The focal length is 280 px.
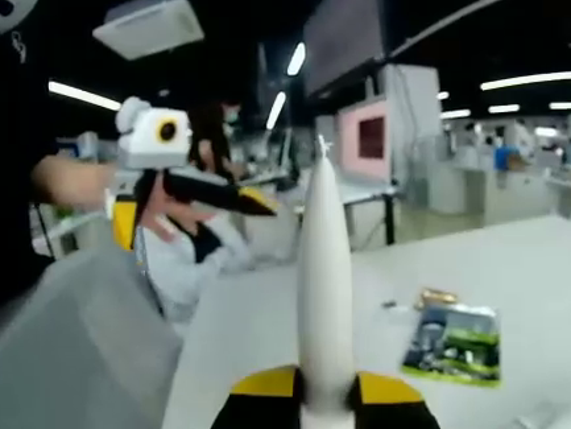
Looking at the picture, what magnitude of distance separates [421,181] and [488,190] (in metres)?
1.44

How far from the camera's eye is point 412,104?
12.457 feet

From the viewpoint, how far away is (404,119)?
3819mm

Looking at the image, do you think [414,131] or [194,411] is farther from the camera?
[414,131]

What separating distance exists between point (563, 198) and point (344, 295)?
278.4cm

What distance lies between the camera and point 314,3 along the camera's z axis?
240.3 centimetres

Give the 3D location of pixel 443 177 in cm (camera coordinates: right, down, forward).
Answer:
(204.3, -52.8, 322.9)

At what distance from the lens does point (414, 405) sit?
0.07 meters

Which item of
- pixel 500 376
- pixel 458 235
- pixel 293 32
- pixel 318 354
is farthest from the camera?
pixel 293 32

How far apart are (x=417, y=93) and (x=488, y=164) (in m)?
1.90

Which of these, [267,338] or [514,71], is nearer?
[267,338]

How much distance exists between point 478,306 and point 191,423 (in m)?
0.42

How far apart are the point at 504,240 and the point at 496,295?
31.0cm

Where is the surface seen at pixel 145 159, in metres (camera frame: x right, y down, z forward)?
(-0.148, -0.060, 0.264)

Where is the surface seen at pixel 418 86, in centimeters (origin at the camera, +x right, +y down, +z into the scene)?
(202.7, -211.6, 378.4)

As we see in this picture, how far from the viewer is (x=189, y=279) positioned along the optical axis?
2.685 feet

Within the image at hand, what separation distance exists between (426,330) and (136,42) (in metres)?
3.13

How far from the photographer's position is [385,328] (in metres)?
0.34

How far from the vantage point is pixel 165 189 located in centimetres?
30.5

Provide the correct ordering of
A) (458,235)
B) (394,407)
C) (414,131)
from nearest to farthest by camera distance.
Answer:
(394,407), (458,235), (414,131)

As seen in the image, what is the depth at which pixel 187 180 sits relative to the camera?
0.30 meters

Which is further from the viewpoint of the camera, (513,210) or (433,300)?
(513,210)

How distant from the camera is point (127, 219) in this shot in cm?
18.3
